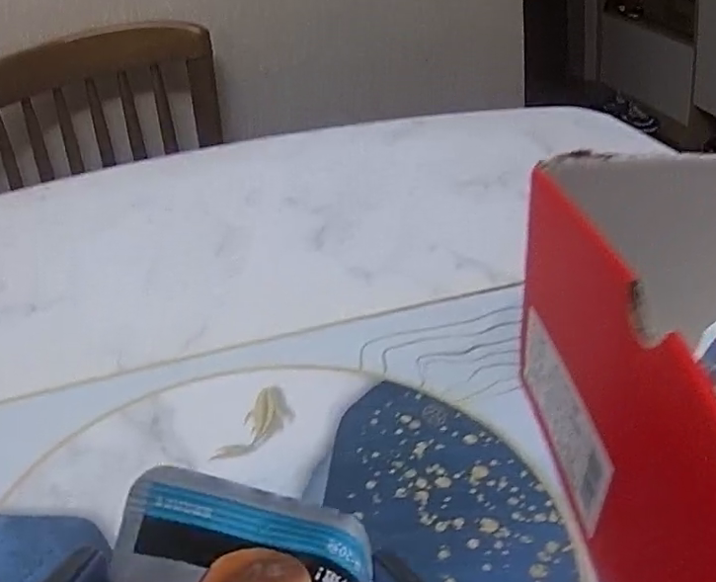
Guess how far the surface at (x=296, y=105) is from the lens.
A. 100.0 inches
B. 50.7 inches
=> B. 50.7 inches
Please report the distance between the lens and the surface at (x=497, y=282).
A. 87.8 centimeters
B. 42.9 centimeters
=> B. 42.9 centimeters
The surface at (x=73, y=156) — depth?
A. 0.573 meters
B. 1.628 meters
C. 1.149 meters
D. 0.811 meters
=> C. 1.149 meters
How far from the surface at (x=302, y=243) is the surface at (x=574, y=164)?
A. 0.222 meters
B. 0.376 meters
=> A. 0.222 meters
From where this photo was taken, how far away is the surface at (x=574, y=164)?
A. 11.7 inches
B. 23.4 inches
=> A. 11.7 inches
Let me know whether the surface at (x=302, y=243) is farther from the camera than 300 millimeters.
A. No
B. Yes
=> B. Yes
